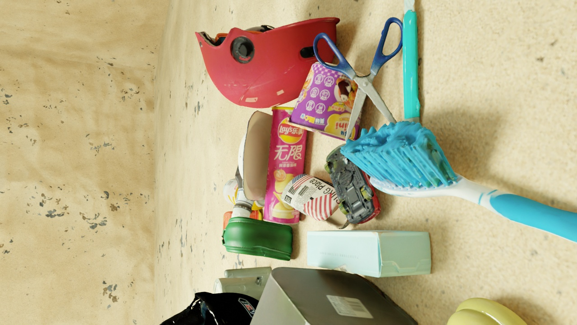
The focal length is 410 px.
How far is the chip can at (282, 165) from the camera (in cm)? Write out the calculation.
Edges: (291, 107), (281, 224)
Real span parallel to the image plane ≈ 21.8 cm
Span in the image = √((291 − 281)² + (224 − 107)²) = 117 px
Distance from the camera = focal length × real span ÷ span in the image = 410 × 21.8 ÷ 117 = 76.4 cm
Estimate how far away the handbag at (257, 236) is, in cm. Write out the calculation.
Edges: (223, 233), (292, 244)
Real span parallel to the image plane ≈ 13.7 cm
Span in the image = √((292 − 223)² + (244 − 233)²) = 70 px
Distance from the camera = focal length × real span ÷ span in the image = 410 × 13.7 ÷ 70 = 80.2 cm
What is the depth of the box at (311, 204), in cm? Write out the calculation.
Edges: (282, 191), (349, 222)
Real span parallel to the image plane ≈ 11.8 cm
Span in the image = √((349 − 282)² + (222 − 191)²) = 74 px
Distance from the camera = focal length × real span ÷ span in the image = 410 × 11.8 ÷ 74 = 65.4 cm
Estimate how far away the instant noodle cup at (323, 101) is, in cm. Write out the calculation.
Edges: (333, 70), (315, 132)
Real span parallel to the image plane ≈ 9.4 cm
Span in the image = √((333 − 315)² + (132 − 70)²) = 65 px
Distance from the camera = focal length × real span ÷ span in the image = 410 × 9.4 ÷ 65 = 59.3 cm
